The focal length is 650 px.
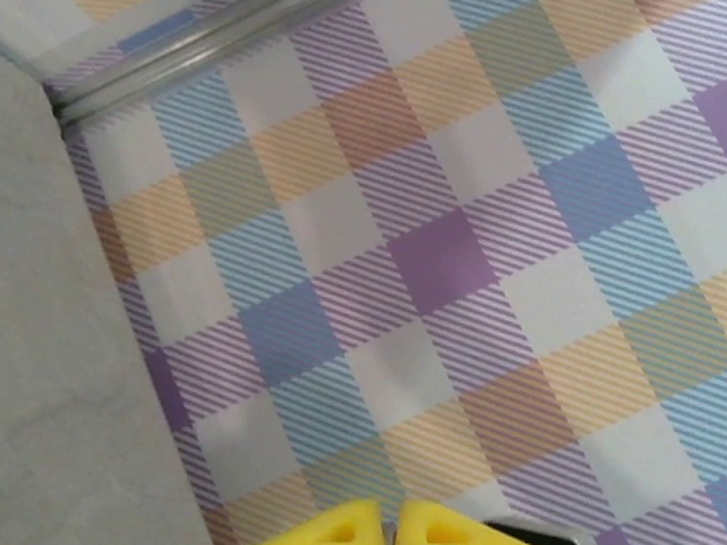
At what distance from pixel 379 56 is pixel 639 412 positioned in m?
0.466

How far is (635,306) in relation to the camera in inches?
24.98

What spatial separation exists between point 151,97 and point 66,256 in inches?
10.66

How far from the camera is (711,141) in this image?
65.2 centimetres

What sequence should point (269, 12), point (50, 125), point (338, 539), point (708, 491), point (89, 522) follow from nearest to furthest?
point (338, 539) → point (89, 522) → point (708, 491) → point (50, 125) → point (269, 12)

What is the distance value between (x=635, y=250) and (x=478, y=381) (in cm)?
20.8

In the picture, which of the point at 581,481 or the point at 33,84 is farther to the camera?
the point at 33,84

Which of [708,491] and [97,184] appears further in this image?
[97,184]

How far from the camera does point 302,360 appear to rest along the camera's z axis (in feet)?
2.210

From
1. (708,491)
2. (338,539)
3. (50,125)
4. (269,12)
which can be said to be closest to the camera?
(338,539)

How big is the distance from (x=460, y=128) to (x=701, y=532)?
0.468 metres

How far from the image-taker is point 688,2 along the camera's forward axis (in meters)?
0.683

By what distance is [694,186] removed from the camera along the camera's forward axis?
0.647m

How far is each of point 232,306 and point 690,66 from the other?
54.6 cm

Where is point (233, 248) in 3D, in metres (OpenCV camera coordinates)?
(-0.140, -0.025, 0.708)

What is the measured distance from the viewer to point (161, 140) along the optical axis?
0.743 meters

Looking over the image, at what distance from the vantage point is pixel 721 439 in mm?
600

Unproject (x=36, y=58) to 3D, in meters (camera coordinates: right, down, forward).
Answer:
(-0.332, -0.218, 0.670)

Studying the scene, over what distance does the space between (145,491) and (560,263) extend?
0.440 metres

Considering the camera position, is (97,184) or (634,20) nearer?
(634,20)

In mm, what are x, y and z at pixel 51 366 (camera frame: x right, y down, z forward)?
(-220, 67, 458)

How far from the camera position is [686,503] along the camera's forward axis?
0.594 m

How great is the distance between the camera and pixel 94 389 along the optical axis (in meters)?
0.497
